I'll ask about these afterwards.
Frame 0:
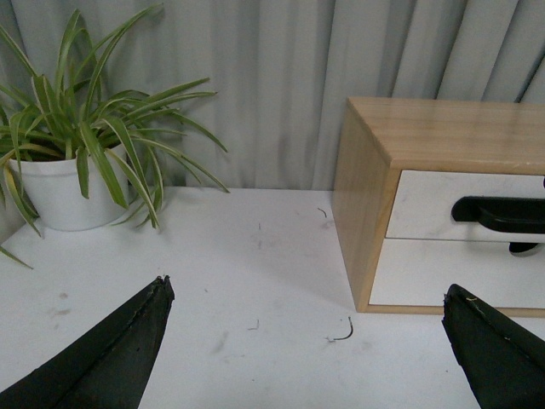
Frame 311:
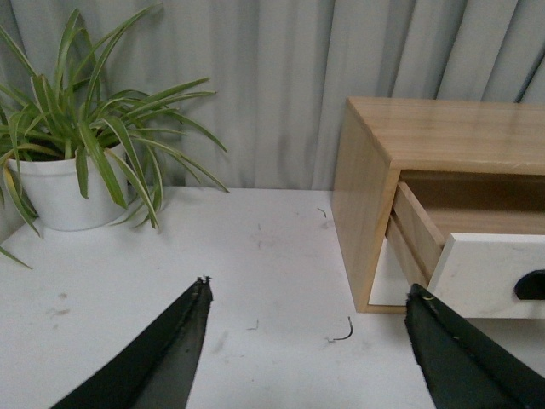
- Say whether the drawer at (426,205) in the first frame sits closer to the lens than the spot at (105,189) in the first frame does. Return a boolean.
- true
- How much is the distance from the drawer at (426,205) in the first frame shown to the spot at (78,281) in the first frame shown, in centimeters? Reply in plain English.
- Measured point to point, the drawer at (426,205) in the first frame shown and the spot at (78,281) in the first frame shown are 45.5 cm apart.
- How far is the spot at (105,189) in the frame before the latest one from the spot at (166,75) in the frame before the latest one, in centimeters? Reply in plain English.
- The straight-line distance between the spot at (105,189) in the frame before the latest one and the spot at (166,75) in the frame before the latest one is 22.5 cm.
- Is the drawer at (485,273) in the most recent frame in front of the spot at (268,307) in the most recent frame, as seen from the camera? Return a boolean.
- true
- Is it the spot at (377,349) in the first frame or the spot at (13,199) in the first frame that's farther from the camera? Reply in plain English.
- Of the spot at (377,349) in the first frame and the spot at (13,199) in the first frame, the one with the larger depth is the spot at (13,199) in the first frame.
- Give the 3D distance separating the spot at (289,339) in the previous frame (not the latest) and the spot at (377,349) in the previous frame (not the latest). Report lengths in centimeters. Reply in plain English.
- The estimated distance from the spot at (377,349) in the previous frame (not the latest) to the spot at (289,339) in the previous frame (not the latest) is 9.9 cm.
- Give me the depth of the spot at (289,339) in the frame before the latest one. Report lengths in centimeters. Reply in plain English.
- The image puts the spot at (289,339) in the frame before the latest one at a depth of 39.3 cm.
